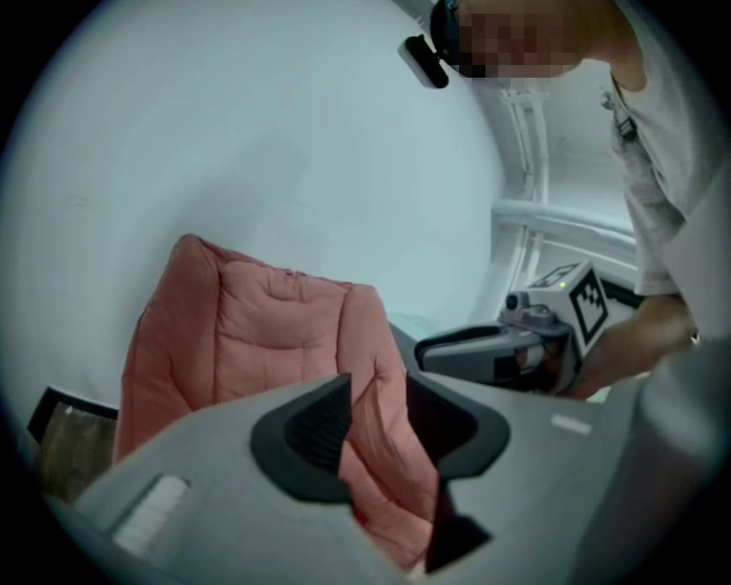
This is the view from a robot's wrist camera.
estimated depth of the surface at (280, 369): 40.9 centimeters.
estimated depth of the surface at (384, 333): 53.9 centimeters.
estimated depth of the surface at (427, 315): 126.1 centimeters.
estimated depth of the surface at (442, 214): 100.6 centimeters.
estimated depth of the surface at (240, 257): 39.2 centimeters.
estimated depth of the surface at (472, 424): 5.4 centimeters.
